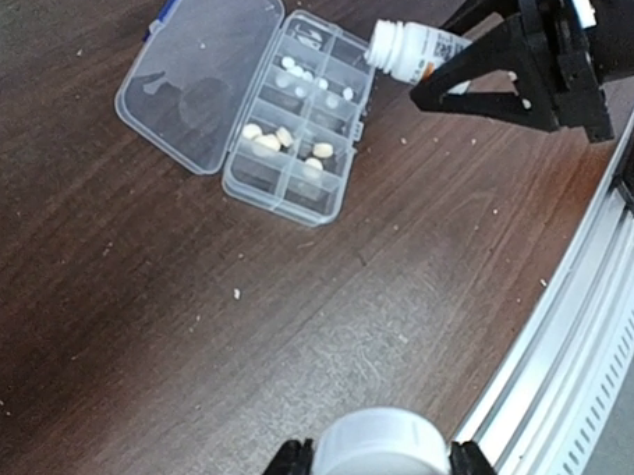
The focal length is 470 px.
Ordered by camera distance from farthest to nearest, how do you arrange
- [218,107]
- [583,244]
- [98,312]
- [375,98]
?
[583,244] > [375,98] > [218,107] > [98,312]

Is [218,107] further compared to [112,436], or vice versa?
[218,107]

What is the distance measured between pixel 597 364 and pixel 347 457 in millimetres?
344

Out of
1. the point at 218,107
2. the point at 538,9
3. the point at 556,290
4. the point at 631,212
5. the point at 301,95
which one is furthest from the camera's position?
the point at 631,212

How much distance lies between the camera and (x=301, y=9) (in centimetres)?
29.7

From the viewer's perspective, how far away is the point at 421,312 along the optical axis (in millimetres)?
277

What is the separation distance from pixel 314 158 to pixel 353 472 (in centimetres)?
21.0

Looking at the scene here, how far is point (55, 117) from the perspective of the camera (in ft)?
0.718

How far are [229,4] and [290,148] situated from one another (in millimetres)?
89

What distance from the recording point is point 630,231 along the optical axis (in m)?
0.391

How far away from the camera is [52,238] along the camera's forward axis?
0.207 metres

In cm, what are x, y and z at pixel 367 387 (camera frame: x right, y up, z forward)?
(2.7, -8.4, 25.2)

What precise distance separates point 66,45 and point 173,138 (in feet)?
0.329

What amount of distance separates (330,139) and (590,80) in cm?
14.4

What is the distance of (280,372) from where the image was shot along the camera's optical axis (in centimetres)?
23.7

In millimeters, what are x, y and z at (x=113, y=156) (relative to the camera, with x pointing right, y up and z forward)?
(-107, 41, 228)

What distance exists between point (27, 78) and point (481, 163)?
305 millimetres

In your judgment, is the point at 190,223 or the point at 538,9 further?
the point at 190,223

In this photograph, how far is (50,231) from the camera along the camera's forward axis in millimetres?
208

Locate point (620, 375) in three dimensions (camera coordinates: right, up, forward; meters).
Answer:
(0.262, -0.125, 0.339)

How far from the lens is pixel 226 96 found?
0.238m

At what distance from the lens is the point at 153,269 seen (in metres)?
0.224

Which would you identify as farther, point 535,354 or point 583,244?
point 583,244
